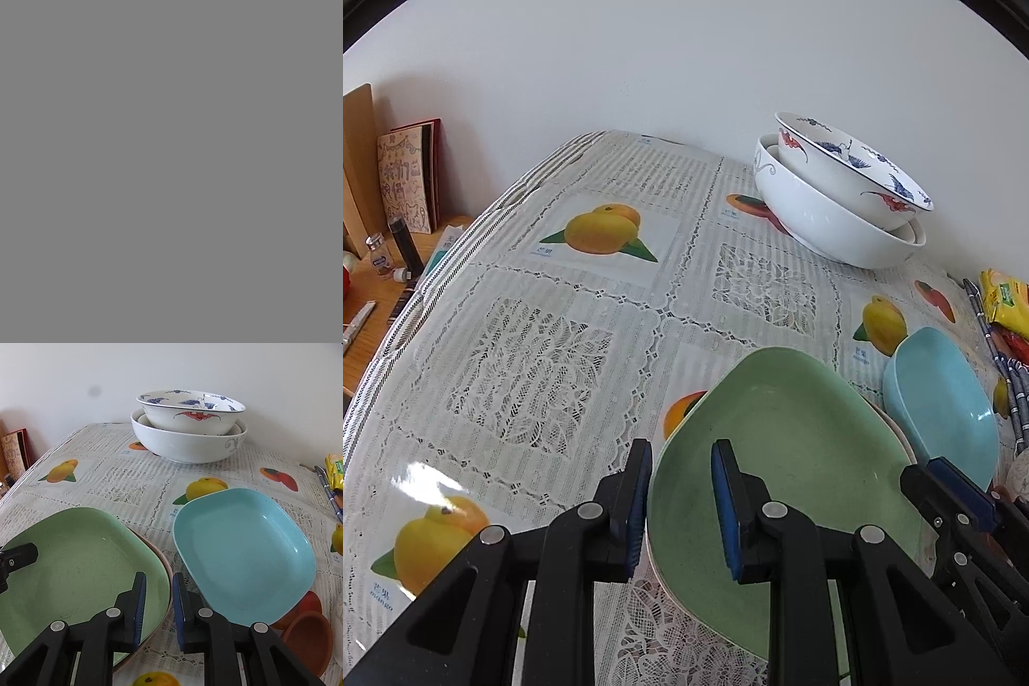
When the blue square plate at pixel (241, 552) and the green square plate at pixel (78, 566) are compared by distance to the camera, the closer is the green square plate.
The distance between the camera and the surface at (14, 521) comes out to 19 centimetres.
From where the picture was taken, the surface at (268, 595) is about 15 centimetres away.
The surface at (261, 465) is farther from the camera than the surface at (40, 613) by 20 centimetres.
